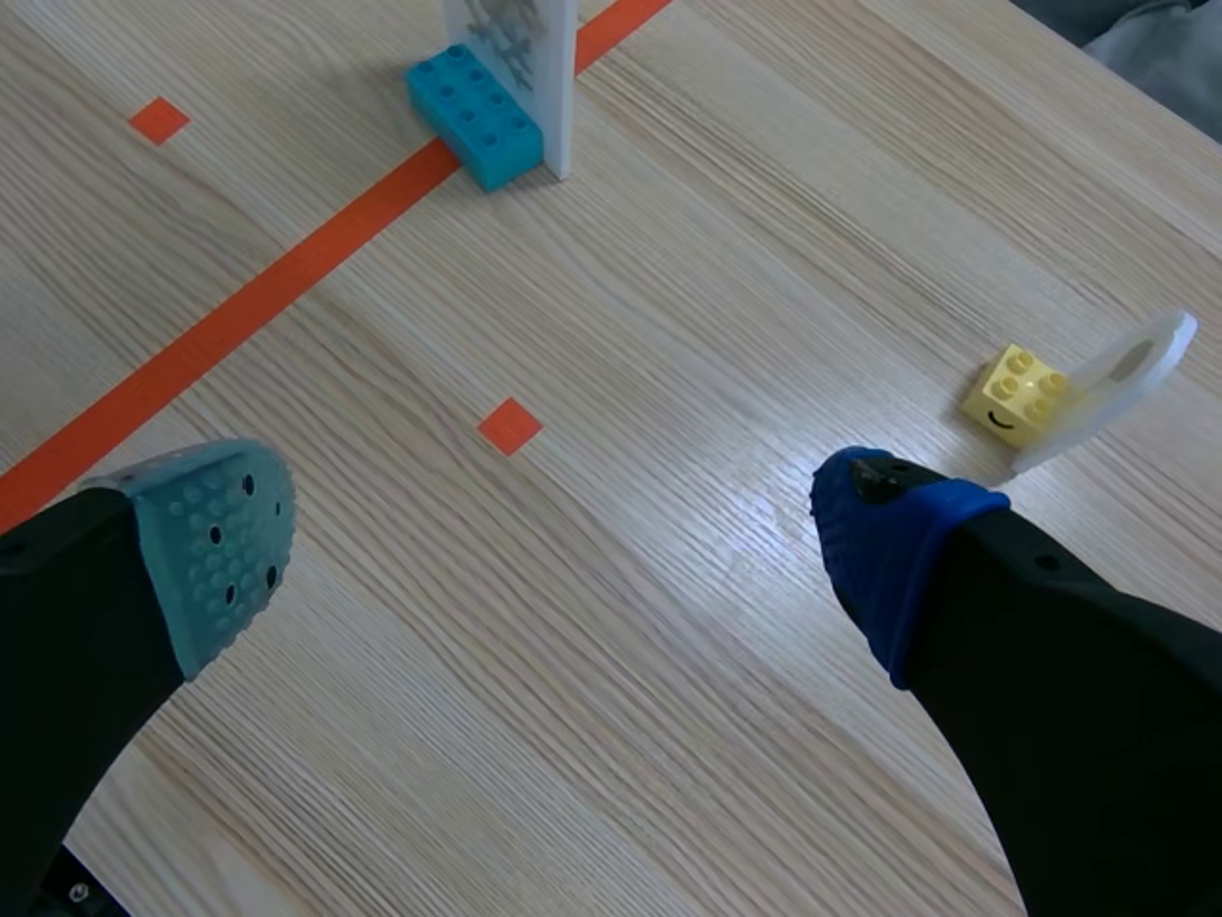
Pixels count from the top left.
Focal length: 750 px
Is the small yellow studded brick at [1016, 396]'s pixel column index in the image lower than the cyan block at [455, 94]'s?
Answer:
no
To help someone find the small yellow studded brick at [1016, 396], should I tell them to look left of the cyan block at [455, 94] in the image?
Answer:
no
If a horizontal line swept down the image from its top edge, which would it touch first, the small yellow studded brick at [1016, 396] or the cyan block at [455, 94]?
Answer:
the cyan block
